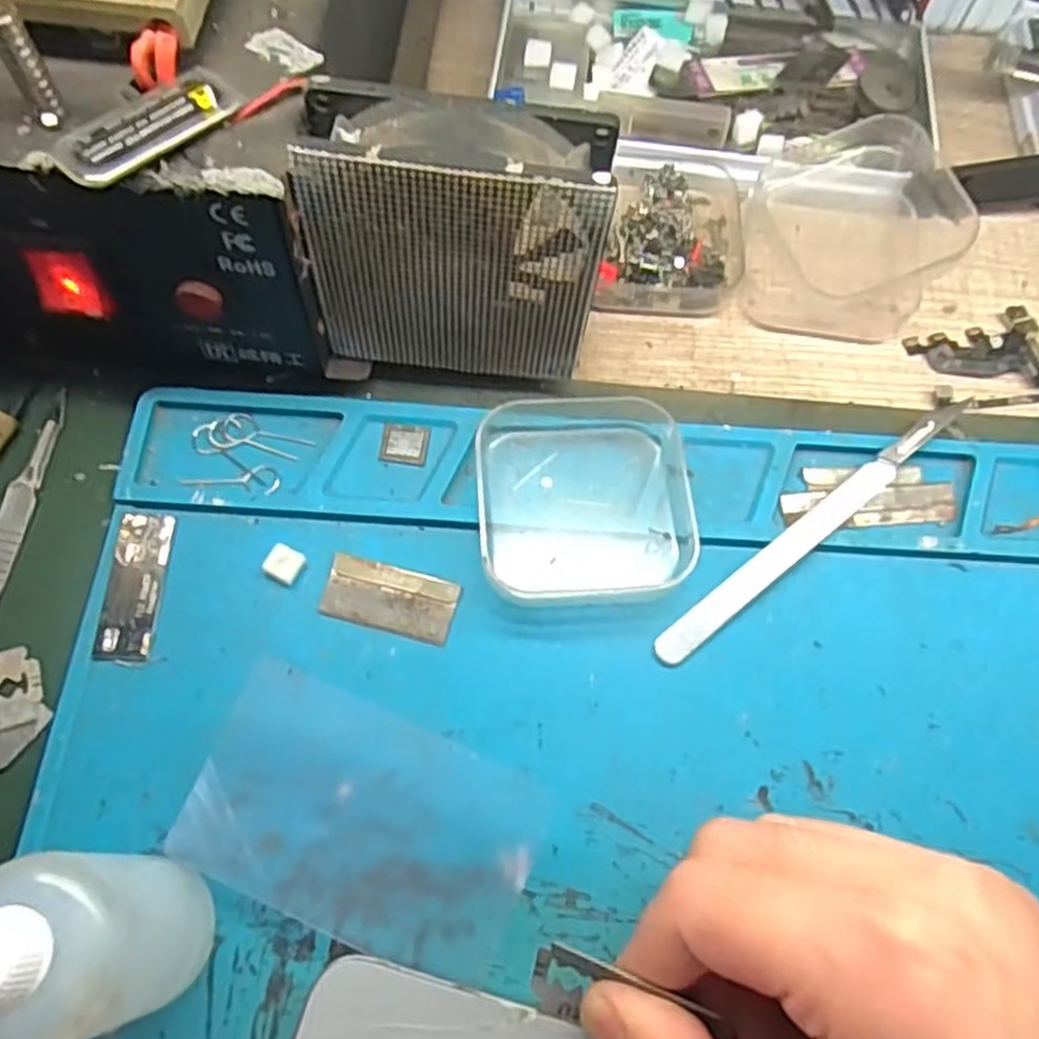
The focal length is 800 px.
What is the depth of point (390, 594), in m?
0.234
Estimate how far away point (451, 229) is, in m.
0.219
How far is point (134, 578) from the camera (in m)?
0.232
